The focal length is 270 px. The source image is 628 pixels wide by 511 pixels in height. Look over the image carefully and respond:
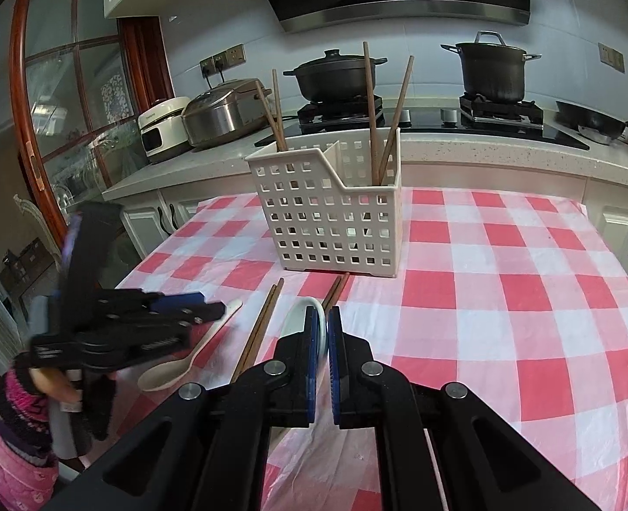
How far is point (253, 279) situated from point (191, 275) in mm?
114

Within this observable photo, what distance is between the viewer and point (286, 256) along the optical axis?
329mm

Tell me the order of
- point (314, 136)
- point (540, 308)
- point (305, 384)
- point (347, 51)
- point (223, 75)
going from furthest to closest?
point (223, 75) → point (347, 51) → point (314, 136) → point (540, 308) → point (305, 384)

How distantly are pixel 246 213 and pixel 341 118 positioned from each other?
0.375 meters

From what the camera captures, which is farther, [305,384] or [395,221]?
[395,221]

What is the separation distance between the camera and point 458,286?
256mm

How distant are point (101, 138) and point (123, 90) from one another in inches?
12.05

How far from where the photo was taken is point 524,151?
0.341 meters

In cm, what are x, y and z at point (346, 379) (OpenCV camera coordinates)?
(1.0, 3.9, 7.8)

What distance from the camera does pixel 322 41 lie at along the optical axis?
80.3 centimetres

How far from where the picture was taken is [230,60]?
938mm

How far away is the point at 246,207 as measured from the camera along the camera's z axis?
0.548 meters

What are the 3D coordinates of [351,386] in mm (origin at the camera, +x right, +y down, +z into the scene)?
(11, 41, 76)

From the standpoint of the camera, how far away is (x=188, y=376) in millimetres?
227

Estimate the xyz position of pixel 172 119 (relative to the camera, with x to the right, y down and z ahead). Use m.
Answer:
(-0.563, -0.533, 0.859)

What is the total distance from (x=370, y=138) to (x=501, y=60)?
0.536 metres

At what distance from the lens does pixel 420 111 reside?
2.159 ft

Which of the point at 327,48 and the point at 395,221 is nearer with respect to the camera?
the point at 395,221

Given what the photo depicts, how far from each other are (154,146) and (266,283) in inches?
37.00

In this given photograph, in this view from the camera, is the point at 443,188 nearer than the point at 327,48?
Yes

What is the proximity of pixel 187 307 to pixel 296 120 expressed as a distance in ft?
2.999

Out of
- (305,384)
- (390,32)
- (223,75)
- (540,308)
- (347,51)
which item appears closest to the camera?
(305,384)

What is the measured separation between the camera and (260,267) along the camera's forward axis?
35.7cm
